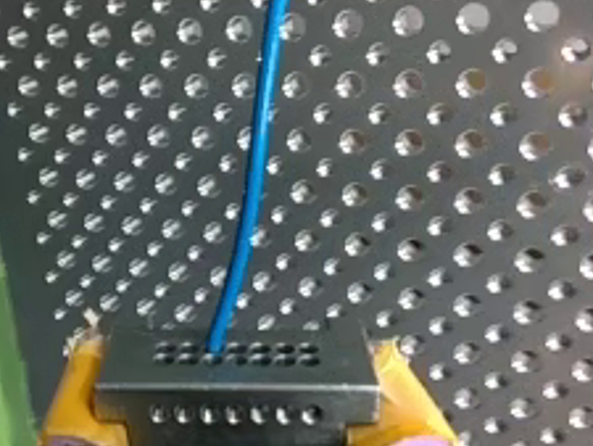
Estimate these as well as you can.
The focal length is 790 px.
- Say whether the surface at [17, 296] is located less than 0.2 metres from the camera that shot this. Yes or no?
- no
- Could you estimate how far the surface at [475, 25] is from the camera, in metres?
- around 0.258 metres
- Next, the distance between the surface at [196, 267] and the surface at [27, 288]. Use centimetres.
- around 9.8 centimetres
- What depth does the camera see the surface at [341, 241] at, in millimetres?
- around 303 millimetres
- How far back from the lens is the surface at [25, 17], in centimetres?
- around 31.5 centimetres
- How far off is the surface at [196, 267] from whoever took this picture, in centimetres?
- around 33.3 centimetres
